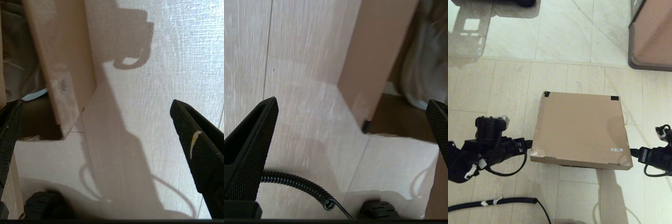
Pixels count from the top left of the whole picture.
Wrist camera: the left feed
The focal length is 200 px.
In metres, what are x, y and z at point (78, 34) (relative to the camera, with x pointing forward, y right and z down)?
(0.211, -0.036, -0.083)

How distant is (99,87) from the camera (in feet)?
0.886

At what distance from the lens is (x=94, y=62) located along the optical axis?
253mm

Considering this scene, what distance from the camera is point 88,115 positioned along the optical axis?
300 millimetres

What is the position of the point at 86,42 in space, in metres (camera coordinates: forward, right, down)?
(0.232, -0.030, -0.081)

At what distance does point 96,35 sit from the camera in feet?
0.783

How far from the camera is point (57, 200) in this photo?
17.26 inches

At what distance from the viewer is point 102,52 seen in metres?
0.247

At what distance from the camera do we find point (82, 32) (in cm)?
22.0

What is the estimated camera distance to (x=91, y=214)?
0.449 meters
